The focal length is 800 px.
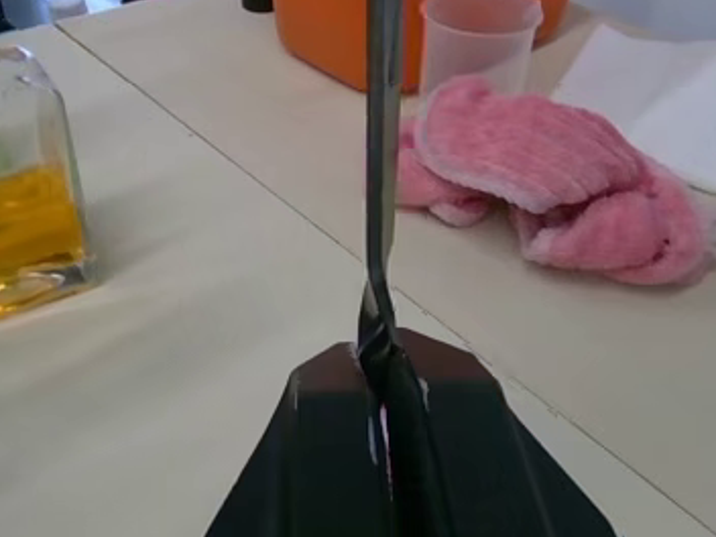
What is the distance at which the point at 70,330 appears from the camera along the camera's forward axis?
38.3cm

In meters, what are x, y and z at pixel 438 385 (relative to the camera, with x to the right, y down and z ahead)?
(0.007, 0.011, 0.076)

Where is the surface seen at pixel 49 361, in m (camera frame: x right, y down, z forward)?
(-0.146, 0.043, 0.368)

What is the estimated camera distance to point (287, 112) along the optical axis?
22.07 inches

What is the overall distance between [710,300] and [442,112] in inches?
6.75

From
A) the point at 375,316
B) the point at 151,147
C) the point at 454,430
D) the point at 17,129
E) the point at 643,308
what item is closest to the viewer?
the point at 454,430

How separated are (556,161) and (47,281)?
0.26 meters

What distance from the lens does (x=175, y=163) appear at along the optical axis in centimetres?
50.4

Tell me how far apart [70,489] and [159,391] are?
6.2 cm

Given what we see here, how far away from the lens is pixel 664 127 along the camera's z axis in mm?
557

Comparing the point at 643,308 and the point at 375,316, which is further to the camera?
the point at 643,308

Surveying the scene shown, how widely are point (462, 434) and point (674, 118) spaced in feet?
1.80

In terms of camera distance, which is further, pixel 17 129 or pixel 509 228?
pixel 509 228

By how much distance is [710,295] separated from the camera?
0.43 m

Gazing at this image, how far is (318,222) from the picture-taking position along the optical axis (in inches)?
18.21

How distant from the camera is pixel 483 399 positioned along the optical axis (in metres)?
0.07

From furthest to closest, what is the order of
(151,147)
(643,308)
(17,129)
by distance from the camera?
(151,147)
(643,308)
(17,129)

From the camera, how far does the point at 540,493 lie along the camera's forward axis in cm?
6.7

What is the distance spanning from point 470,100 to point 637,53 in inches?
10.06

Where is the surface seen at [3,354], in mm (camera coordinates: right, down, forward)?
(-169, 41, 368)

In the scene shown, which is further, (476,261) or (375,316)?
(476,261)

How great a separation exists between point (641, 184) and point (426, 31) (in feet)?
0.53

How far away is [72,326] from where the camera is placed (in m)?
0.39
